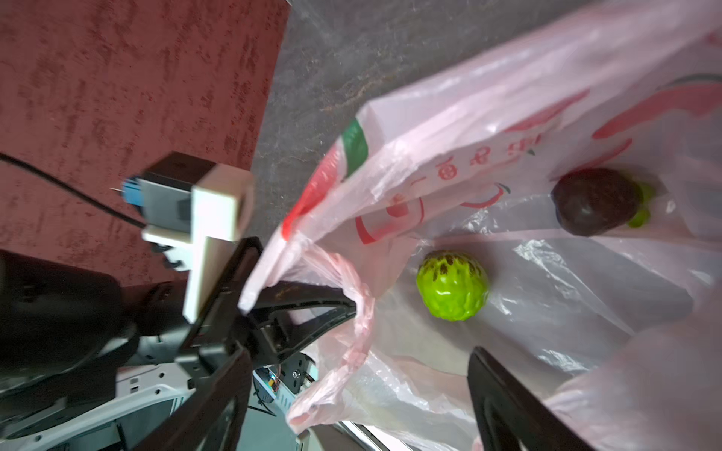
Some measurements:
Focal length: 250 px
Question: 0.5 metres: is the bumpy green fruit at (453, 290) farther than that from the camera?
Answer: No

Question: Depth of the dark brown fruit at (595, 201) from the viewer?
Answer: 0.216 metres

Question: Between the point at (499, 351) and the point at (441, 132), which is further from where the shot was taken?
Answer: The point at (499, 351)

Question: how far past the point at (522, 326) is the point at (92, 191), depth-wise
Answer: 0.212 metres

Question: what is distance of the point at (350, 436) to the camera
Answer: 0.381 metres

